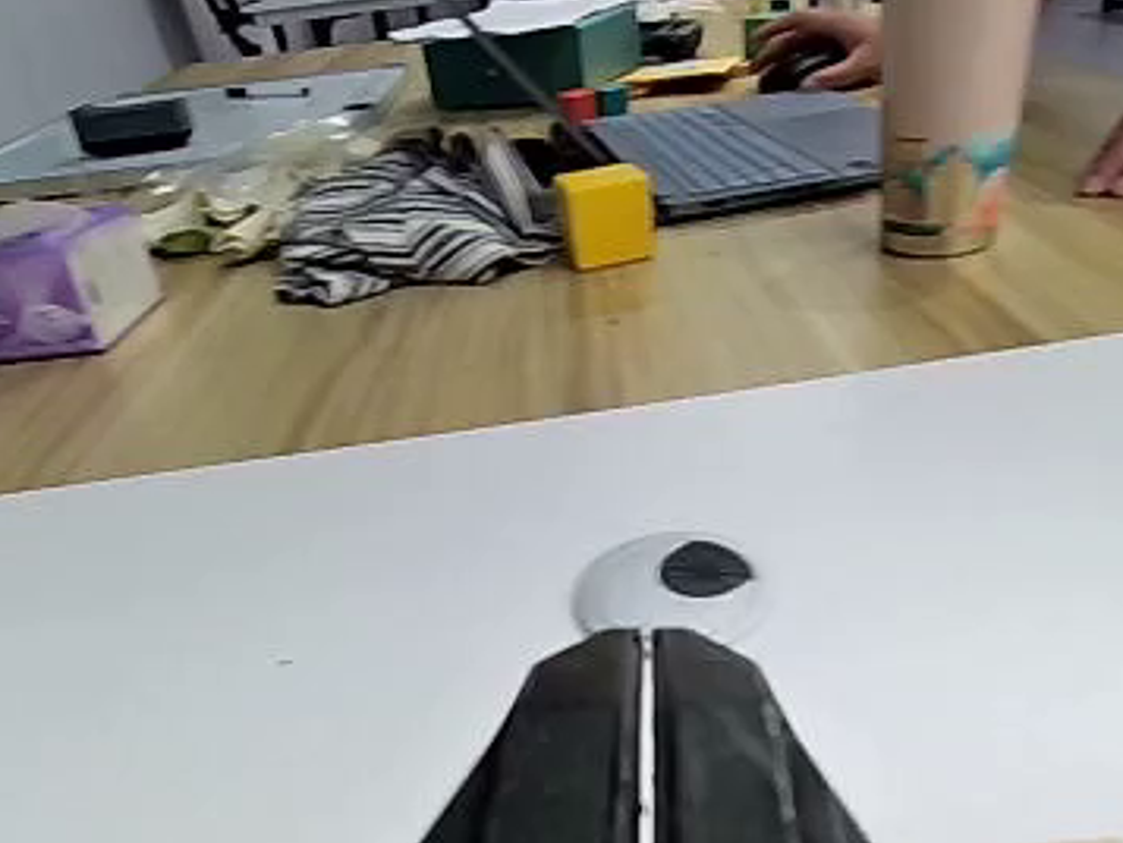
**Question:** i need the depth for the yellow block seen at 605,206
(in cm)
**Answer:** 54.6 centimetres.

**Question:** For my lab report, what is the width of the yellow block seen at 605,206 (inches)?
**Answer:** 2.0 inches.

